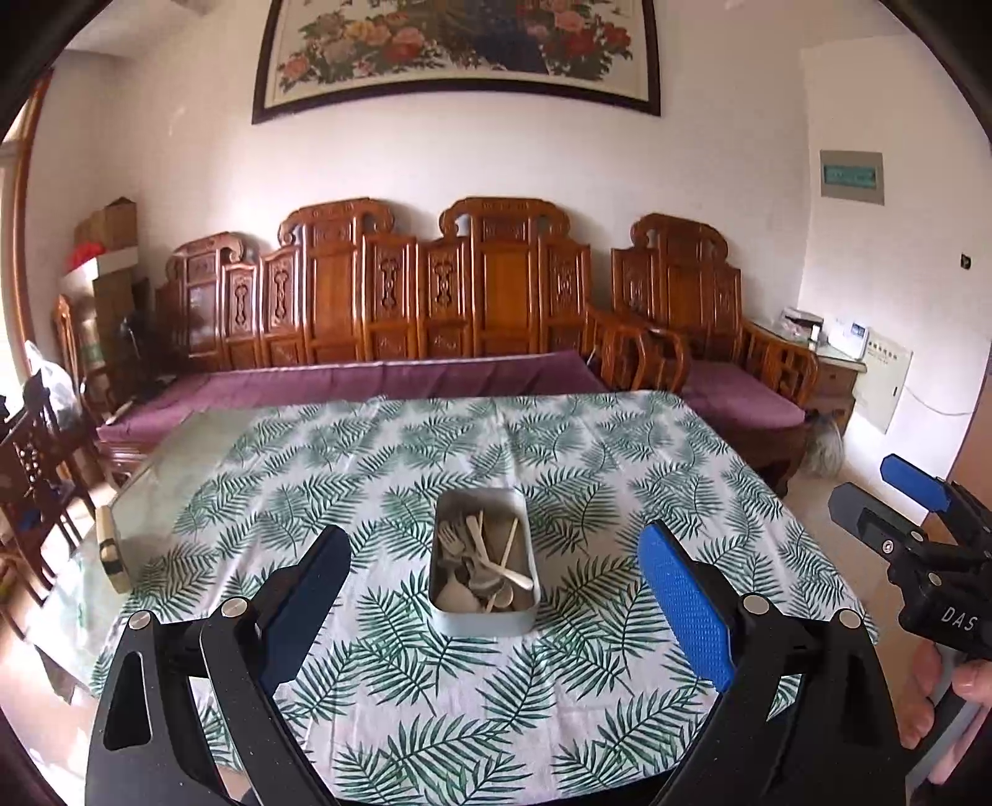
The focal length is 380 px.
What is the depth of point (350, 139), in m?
1.157
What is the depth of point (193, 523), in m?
0.480
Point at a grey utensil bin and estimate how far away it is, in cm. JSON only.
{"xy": [504, 504], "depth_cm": 53.8}
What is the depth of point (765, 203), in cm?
134.0
